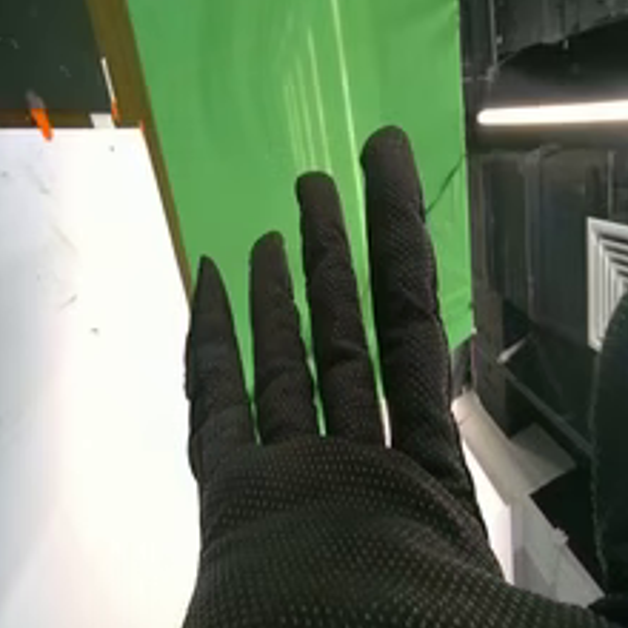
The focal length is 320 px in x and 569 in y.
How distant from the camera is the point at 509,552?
9.826ft

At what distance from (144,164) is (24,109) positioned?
0.196 metres

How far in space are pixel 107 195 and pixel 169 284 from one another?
0.412ft

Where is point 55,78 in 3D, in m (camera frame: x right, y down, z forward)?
(-0.209, -0.107, 0.258)

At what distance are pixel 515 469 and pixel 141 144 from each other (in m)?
3.617

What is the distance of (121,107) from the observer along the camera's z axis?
0.374m

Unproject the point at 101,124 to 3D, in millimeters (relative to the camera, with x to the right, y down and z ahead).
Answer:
(-212, -107, 318)

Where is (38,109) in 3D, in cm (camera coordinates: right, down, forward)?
(-20.0, -8.4, 23.2)

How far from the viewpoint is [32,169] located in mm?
217

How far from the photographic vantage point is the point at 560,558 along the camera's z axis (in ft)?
8.681

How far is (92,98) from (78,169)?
0.069m

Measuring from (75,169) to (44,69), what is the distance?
0.044 metres

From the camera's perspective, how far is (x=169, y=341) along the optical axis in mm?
395

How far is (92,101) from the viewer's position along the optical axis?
1.020 feet

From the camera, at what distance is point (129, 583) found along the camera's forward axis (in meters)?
0.244

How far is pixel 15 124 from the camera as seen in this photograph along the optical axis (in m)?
0.209

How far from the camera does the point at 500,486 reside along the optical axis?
120.94 inches
